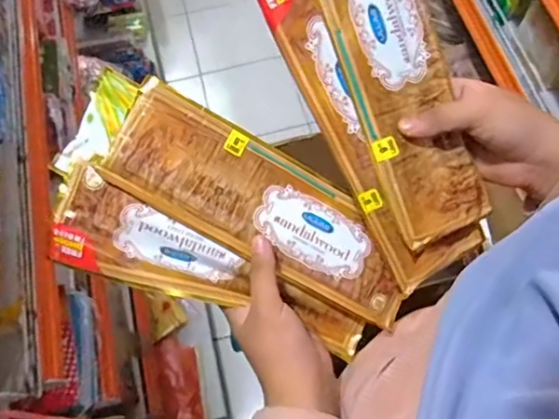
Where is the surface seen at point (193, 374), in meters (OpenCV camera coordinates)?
(-0.203, 0.390, 1.239)

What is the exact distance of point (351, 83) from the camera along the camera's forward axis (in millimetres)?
380

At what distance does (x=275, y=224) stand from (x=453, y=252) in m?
0.147

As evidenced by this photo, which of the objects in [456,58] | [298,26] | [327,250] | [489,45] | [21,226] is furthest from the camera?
[456,58]

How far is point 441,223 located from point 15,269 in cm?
49.5

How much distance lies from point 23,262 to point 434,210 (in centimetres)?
49.8

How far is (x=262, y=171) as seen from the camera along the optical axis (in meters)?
0.417

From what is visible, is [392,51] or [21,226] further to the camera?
[21,226]

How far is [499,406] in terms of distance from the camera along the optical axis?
0.221 metres

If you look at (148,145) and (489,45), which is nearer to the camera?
(148,145)

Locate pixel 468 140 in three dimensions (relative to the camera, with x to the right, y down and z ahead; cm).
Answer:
(14.2, -5.2, 38.9)

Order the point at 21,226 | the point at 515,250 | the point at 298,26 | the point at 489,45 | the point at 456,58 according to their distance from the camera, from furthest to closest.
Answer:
the point at 456,58 > the point at 489,45 > the point at 21,226 > the point at 298,26 > the point at 515,250

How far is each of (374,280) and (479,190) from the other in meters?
0.110

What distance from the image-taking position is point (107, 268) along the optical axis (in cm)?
39.4

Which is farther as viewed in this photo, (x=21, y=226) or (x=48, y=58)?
(x=48, y=58)

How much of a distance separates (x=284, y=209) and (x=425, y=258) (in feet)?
0.386

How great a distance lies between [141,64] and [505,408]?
1509mm

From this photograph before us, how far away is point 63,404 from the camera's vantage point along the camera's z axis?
0.691m

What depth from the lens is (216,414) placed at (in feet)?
3.796

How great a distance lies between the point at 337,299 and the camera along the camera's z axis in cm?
42.4

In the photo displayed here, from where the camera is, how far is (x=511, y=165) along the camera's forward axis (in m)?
0.385

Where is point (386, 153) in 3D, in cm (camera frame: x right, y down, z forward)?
(8.0, -4.2, 38.8)

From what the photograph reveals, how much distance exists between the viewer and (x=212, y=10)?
73.70 inches
